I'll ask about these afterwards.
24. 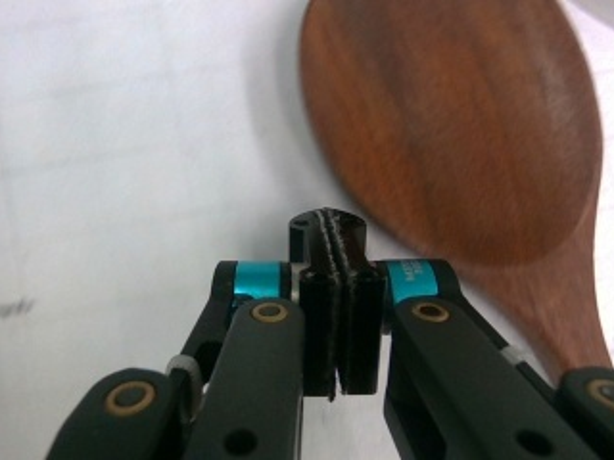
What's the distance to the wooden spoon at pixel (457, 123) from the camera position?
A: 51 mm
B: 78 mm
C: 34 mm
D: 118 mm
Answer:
D
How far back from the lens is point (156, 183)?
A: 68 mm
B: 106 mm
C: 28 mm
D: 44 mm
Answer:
B
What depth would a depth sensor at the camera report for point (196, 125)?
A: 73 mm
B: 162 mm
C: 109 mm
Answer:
C
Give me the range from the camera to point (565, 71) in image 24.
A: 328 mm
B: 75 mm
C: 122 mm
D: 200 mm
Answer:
C
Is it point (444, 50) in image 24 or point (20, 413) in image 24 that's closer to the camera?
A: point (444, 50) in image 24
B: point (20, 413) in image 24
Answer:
B
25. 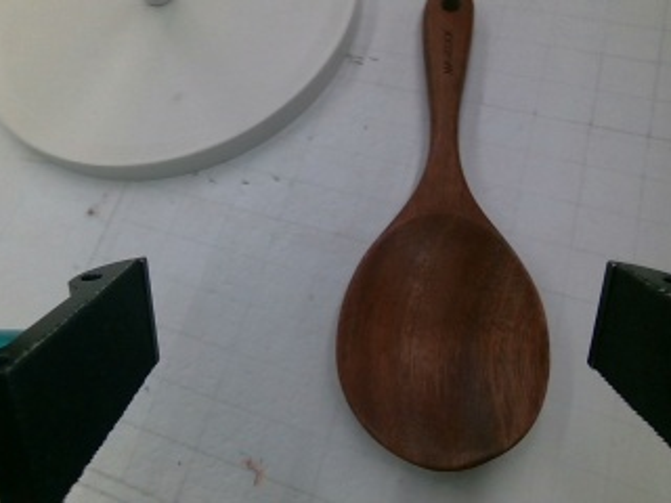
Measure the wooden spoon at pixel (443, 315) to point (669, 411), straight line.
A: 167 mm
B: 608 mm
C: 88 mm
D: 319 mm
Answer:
C
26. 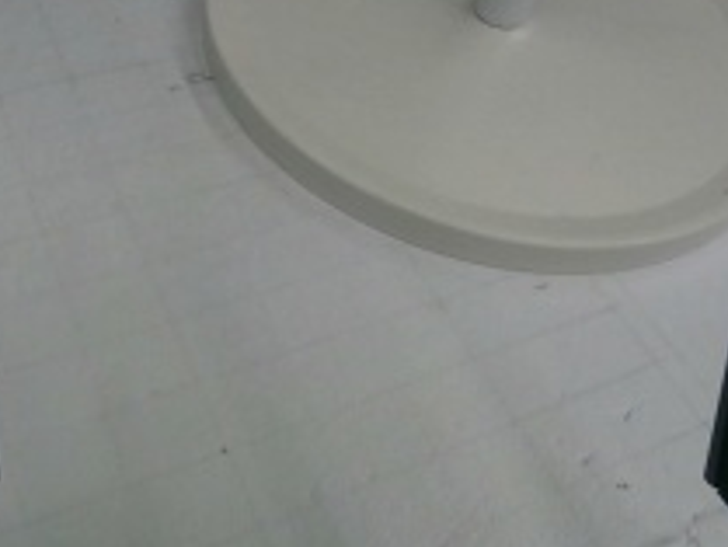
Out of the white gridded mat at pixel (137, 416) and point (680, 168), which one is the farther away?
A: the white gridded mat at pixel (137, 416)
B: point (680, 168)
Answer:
B
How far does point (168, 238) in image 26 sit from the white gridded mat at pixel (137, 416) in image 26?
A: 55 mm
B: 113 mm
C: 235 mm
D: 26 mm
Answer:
A
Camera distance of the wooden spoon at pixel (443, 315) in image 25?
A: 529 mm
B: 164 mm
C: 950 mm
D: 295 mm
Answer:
B
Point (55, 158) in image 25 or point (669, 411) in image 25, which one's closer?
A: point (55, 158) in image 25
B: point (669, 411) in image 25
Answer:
B
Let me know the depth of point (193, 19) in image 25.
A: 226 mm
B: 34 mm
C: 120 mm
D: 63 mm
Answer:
A
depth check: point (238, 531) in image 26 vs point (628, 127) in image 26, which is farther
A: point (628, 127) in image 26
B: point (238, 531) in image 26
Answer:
A
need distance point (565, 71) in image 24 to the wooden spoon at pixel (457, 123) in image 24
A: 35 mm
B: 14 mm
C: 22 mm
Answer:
A
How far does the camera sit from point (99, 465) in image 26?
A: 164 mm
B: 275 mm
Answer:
A
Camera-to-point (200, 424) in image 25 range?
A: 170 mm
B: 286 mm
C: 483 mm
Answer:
A
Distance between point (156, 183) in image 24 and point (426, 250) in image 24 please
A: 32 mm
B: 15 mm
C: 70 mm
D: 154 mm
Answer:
C
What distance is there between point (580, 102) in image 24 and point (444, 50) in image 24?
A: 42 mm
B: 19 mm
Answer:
A
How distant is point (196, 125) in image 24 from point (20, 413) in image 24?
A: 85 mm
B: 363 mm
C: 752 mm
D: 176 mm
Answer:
A
